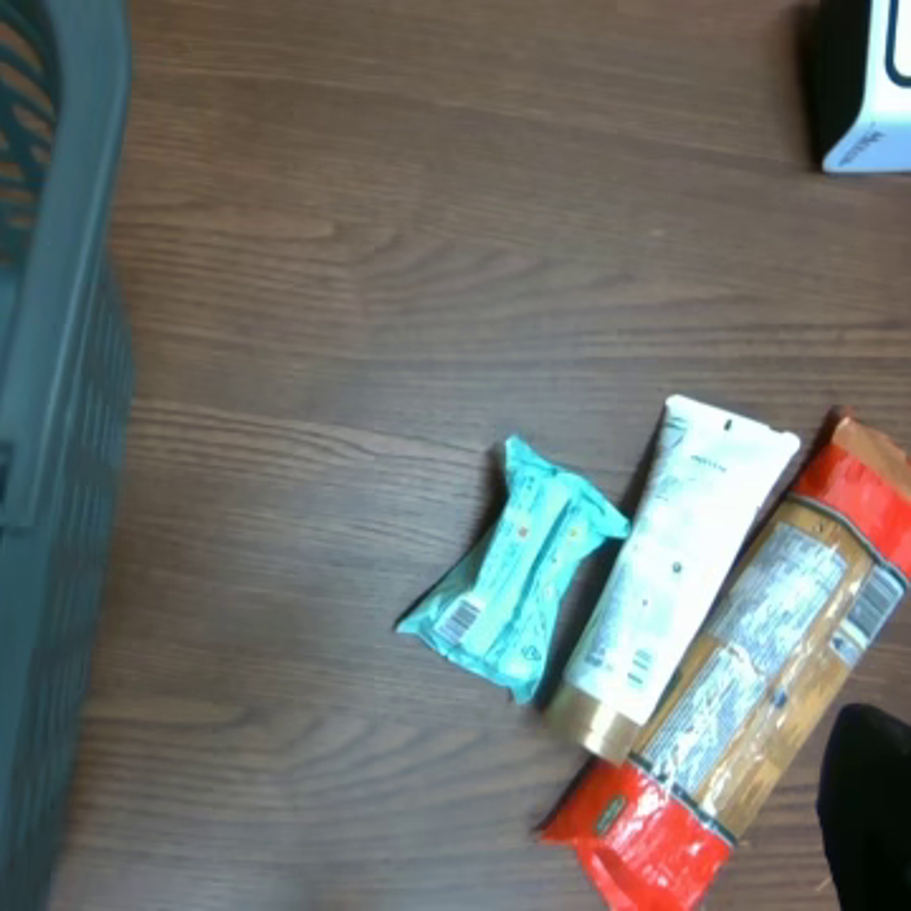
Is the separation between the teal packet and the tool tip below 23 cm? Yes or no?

no

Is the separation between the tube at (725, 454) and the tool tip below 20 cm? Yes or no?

no

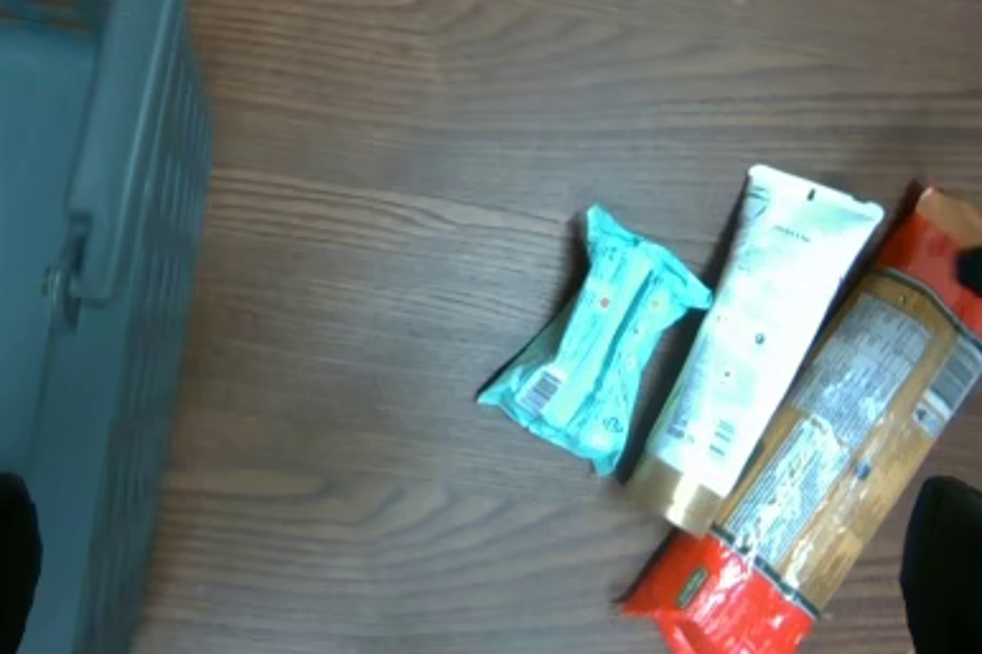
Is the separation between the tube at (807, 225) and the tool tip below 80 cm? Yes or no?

yes

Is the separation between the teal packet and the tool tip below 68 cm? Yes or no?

yes

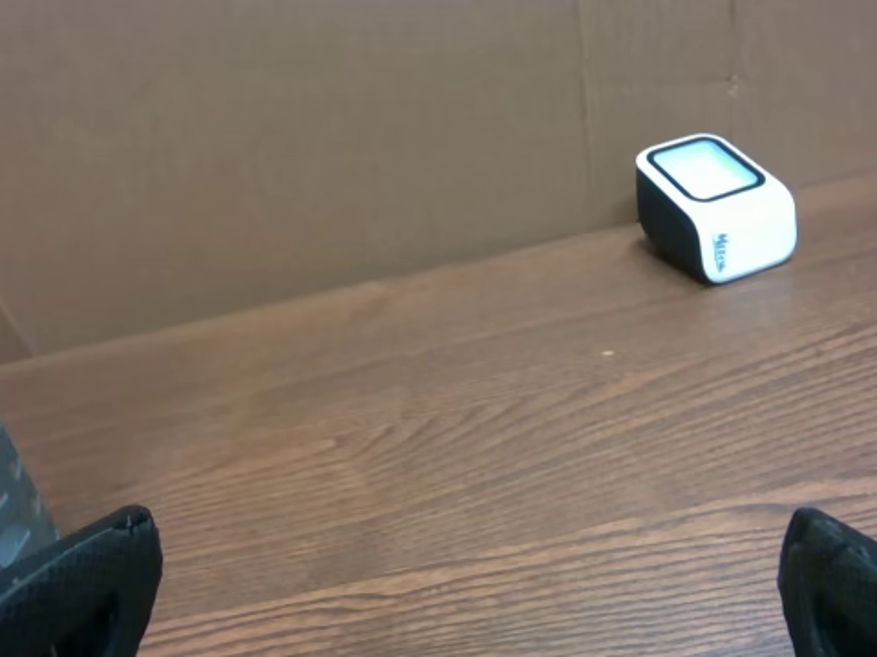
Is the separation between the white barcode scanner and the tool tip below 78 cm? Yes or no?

yes

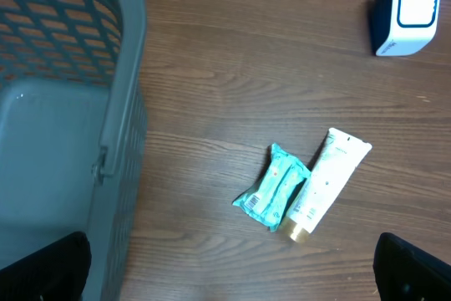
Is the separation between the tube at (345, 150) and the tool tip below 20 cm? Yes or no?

no

